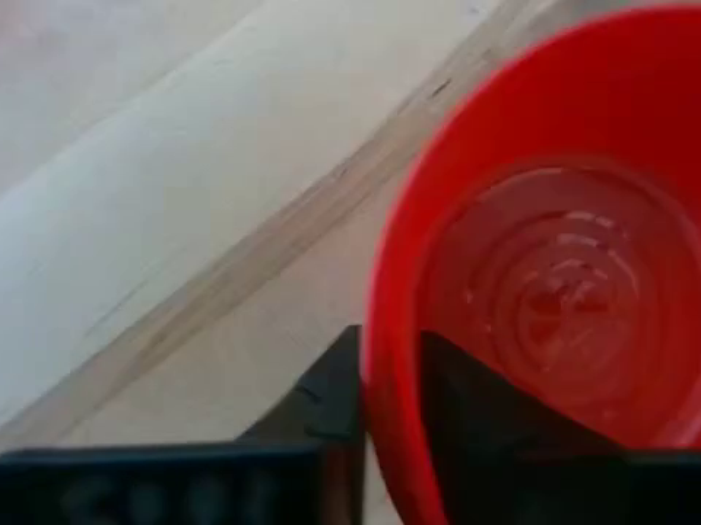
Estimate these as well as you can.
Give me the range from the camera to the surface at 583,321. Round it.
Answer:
Estimated at 0.12 m.
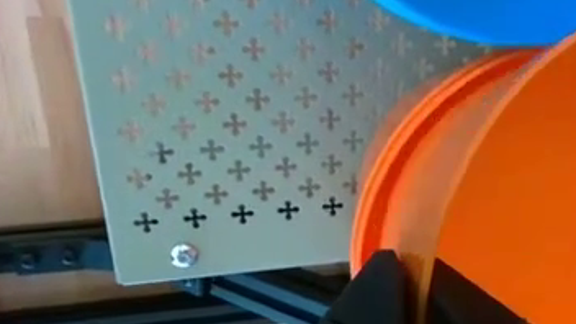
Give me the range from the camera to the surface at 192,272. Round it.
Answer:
Estimated at 0.19 m.
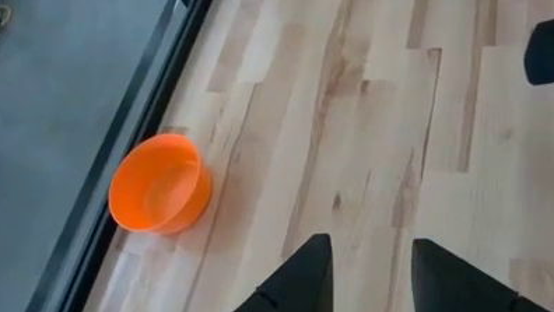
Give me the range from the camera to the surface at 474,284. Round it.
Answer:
Estimated at 0.08 m.
